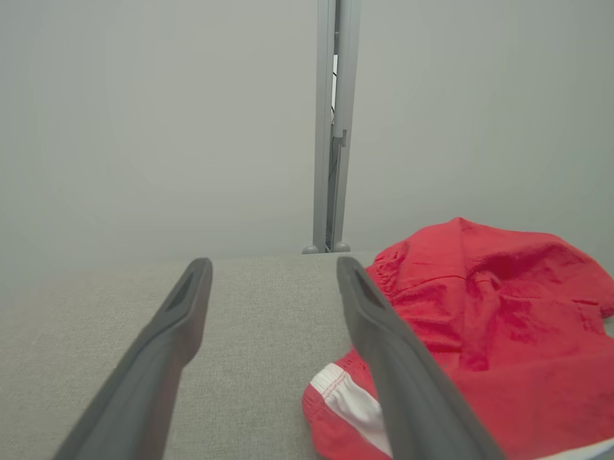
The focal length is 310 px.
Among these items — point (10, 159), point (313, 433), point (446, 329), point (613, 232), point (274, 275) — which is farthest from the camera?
point (613, 232)

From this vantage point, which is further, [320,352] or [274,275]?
[274,275]

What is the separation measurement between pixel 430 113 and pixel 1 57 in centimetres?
81.3

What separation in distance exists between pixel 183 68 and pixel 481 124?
60.4cm

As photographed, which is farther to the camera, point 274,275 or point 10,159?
point 10,159

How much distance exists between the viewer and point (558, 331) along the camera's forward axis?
0.880 feet

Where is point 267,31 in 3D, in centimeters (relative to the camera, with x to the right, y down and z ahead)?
(-7.0, -35.1, 56.0)

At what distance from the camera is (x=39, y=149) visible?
573 millimetres

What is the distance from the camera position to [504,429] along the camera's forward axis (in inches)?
7.33

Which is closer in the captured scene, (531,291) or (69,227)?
(531,291)

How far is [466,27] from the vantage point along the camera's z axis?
23.92 inches

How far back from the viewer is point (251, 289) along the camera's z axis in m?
0.355

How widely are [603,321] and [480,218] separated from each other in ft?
1.644

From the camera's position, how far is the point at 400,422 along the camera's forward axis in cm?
6.1

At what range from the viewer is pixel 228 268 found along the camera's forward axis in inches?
16.33

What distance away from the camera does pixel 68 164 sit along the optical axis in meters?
0.593

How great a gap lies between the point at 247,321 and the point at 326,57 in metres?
0.512

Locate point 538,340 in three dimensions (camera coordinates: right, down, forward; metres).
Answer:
(0.193, 0.093, 0.268)

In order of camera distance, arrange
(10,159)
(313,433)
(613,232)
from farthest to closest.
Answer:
(613,232) > (10,159) > (313,433)

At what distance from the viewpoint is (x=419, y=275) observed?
270 millimetres

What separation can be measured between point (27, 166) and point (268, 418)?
0.706 m

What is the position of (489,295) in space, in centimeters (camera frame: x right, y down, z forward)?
(15.7, 5.7, 27.9)

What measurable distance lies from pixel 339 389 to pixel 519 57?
738mm
